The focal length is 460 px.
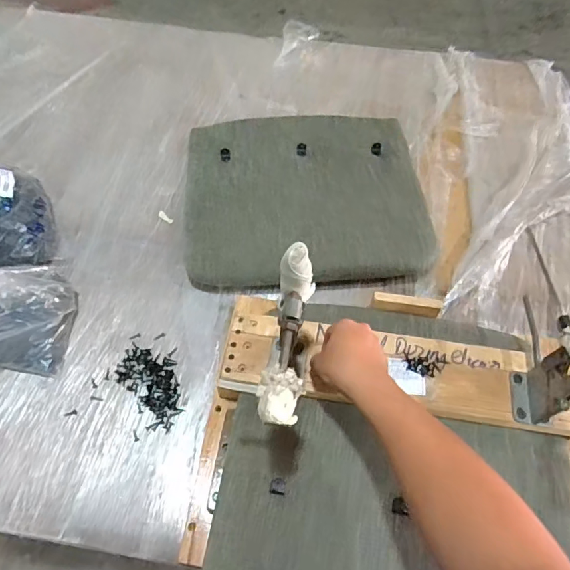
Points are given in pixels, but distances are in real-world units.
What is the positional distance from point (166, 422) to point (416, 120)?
2.681 ft

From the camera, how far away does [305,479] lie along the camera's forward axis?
22.64 inches

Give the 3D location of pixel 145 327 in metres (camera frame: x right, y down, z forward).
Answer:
(-0.233, 0.070, 0.765)

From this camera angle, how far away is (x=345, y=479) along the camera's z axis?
56.6cm

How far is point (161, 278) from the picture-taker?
2.694 feet

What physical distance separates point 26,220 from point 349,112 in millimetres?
700

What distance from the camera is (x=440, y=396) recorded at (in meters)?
0.60

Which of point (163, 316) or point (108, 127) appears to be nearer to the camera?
point (163, 316)

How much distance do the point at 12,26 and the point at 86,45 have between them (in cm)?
21.8

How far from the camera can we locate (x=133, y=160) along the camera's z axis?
0.95m

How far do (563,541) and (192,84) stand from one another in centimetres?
108.7

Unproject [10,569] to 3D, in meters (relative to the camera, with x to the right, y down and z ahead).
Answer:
(-0.733, 0.761, 1.228)

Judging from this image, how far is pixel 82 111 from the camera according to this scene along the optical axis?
1028 mm

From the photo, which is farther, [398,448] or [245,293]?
[245,293]

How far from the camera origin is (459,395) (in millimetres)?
606

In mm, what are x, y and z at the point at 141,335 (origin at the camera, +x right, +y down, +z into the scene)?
(-236, 83, 757)

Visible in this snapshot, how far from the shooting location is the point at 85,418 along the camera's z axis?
2.260 ft

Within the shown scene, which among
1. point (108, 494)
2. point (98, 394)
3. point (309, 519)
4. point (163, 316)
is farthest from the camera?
point (163, 316)

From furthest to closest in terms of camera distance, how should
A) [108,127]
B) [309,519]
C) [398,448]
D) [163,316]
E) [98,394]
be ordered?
[108,127] > [163,316] > [98,394] > [309,519] > [398,448]

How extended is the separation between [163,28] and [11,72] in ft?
1.23

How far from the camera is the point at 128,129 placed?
99.7 centimetres

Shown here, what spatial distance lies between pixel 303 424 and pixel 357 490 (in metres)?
0.10

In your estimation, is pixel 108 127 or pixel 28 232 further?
pixel 108 127
